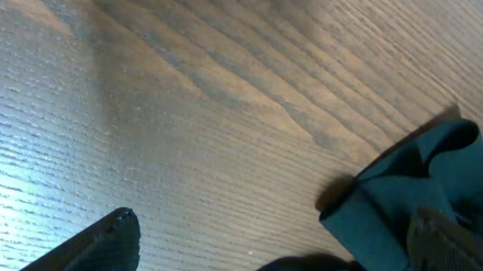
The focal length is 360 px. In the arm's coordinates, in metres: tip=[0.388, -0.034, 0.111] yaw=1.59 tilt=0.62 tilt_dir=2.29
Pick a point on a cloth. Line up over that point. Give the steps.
Cloth: at (433, 174)
Spot straight below the gripper: (162, 142)
Gap right in the picture: about 0.215 m
Gap up in the picture: about -0.042 m
Picture right, in the arm's axes = (cos(yaw), sin(yaw)) = (cos(1.59), sin(1.59)) = (-0.019, 1.000)
Picture up, in the arm's axes = (-sin(yaw), cos(yaw)) = (-1.000, -0.019)
Move = gap right * picture right + gap up * picture up = 0.215 * (-0.019, 1.000) + (-0.042) * (-1.000, -0.019) = (0.038, 0.216) m
Goal = tip + move = (0.388, -0.034) + (0.038, 0.216) = (0.426, 0.182) m
Length of the move = sqrt(0.038^2 + 0.216^2) = 0.219 m
Lined up to begin with (within 0.02 m)? 0.219 >= 0.02, so no
